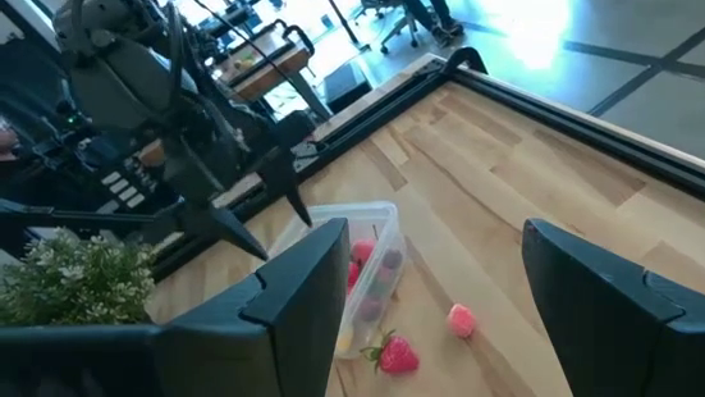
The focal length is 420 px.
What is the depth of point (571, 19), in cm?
253.6
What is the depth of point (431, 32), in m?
3.40
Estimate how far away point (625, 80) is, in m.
1.87
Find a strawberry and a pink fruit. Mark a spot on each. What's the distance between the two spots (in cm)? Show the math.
Strawberry: at (393, 357), depth ≈ 36.5 cm
Pink fruit: at (458, 319), depth ≈ 36.5 cm
Offset in the image plane ≈ 6.6 cm
Depth offset = 36.5 − 36.5 = 0.0 cm
Total distance = √(offset in the image plane² + depth offset²) = √(6.6² + 0.0²) = 6.6 cm
